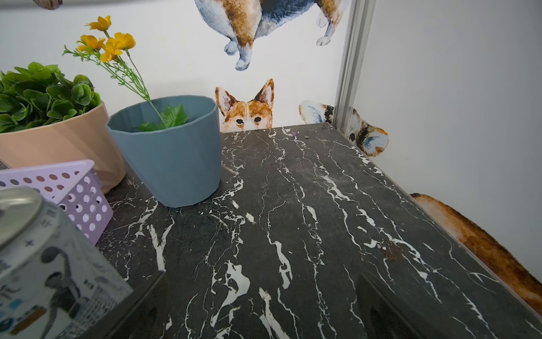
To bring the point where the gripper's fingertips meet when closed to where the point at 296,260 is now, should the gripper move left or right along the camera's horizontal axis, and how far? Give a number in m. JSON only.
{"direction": "right", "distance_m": 0.037}

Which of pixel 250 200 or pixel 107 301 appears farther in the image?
pixel 250 200

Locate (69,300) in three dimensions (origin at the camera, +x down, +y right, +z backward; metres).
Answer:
(0.059, -0.095, -0.093)

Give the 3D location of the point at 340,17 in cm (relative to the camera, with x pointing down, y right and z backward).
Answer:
(-31.2, 16.9, -41.1)

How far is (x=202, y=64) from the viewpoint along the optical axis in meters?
0.43

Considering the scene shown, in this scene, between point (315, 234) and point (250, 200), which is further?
point (250, 200)

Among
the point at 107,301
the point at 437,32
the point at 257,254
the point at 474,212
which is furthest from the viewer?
the point at 437,32

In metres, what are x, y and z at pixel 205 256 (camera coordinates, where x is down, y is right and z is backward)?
(0.093, -0.068, -0.225)

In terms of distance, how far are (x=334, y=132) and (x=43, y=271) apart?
480 millimetres

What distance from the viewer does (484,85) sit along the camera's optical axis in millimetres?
234

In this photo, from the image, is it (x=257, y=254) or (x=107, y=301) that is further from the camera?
(x=257, y=254)

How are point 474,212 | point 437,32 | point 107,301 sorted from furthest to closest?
point 437,32 → point 474,212 → point 107,301

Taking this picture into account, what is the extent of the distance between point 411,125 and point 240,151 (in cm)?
32.2

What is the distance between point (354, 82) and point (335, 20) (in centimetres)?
13.0

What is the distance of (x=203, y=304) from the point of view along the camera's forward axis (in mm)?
185

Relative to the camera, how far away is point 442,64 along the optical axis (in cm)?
27.6

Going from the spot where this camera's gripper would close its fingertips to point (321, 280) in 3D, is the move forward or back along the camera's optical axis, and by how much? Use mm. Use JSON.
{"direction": "forward", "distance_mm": 103}

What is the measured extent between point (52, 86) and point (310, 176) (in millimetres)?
392

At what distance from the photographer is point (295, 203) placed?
0.28 metres

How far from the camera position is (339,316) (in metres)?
0.17

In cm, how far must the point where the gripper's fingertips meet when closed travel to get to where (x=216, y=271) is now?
13.7

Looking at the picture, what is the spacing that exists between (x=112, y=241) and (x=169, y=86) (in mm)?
336

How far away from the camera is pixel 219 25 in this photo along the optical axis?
39.6cm

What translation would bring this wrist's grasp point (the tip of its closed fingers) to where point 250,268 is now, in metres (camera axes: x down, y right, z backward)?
(0.049, -0.014, -0.116)

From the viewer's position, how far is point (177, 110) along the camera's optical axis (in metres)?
0.28

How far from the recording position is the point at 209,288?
0.20 meters

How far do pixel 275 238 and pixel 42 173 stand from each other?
0.31 meters
